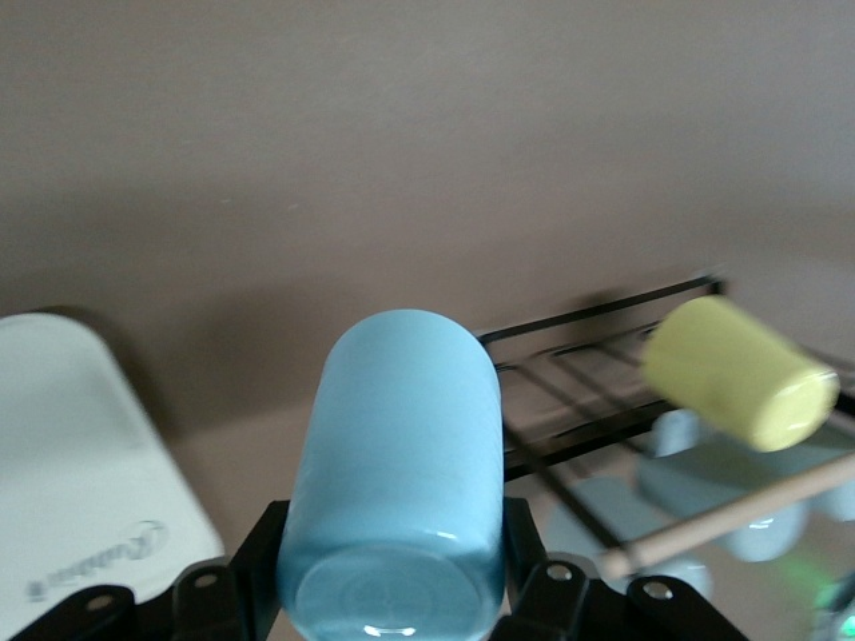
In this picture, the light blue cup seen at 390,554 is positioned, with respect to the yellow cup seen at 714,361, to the left.
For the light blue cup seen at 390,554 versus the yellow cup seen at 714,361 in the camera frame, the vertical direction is down.
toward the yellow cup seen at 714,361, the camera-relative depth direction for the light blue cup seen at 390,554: farther
